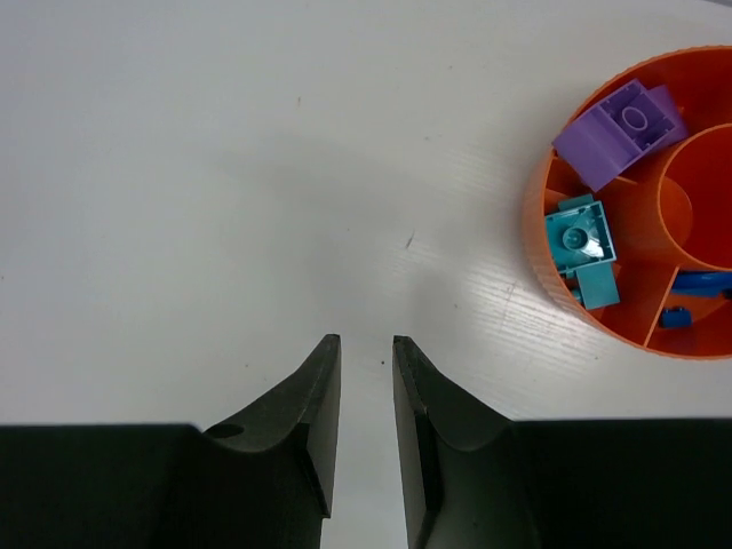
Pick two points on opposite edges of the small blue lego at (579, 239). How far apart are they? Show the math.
Physical size ≈ 6.2 cm
Opposite edges: (569, 199), (597, 306)
Apparent size = sqrt((597 - 569)^2 + (306 - 199)^2) = 111 px
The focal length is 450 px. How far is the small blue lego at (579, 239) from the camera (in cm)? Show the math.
Distance = focal length * physical size / apparent size = 450 * 6.2 / 111 = 25.1 cm
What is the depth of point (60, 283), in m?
0.37
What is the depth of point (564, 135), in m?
0.21
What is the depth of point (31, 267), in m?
0.38
